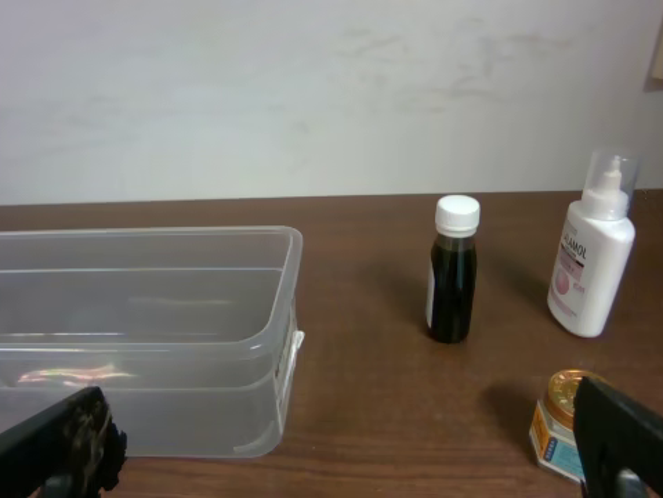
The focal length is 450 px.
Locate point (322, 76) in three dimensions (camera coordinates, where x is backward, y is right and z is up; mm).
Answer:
(-564, -12, 217)

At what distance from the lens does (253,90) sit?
577 mm

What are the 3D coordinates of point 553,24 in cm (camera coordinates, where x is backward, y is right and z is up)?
(-52.2, 25.8, 26.2)

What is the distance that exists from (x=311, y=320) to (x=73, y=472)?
0.317 m

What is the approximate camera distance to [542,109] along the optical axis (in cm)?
56.8

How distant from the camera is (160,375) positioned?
0.776 feet

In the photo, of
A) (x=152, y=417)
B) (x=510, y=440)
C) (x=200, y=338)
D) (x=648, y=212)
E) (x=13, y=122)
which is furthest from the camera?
(x=13, y=122)

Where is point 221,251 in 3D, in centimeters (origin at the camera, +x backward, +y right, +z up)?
(-33.4, -8.2, -0.1)

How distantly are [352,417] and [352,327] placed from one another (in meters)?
0.093

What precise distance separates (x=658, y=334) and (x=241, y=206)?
48.0cm

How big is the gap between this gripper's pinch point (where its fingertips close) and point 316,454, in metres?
0.204

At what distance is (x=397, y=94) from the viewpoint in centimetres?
56.9

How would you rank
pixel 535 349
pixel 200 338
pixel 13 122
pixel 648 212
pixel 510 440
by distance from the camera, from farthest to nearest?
pixel 13 122 > pixel 648 212 > pixel 200 338 > pixel 535 349 > pixel 510 440

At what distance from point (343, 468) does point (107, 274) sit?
22.9 cm

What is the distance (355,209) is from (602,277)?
318mm

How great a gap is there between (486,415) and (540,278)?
0.612 ft

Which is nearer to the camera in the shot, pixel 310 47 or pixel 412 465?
pixel 412 465

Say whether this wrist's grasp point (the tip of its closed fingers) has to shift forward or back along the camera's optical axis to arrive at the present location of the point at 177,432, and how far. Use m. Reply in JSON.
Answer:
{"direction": "forward", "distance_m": 0.170}

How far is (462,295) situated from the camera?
0.338 m

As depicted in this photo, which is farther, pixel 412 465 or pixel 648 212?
pixel 648 212

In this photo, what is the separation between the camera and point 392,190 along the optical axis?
0.632 metres

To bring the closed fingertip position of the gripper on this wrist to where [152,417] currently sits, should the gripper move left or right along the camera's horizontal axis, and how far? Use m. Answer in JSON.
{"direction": "left", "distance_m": 0.102}

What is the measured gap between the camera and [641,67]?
53.9 centimetres

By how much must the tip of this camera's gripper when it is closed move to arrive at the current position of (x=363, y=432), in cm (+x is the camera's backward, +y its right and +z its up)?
(-19.5, 2.3, -8.4)

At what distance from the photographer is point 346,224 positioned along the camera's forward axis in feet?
1.803

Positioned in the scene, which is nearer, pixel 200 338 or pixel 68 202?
pixel 200 338

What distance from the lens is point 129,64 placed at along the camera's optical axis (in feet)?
1.866
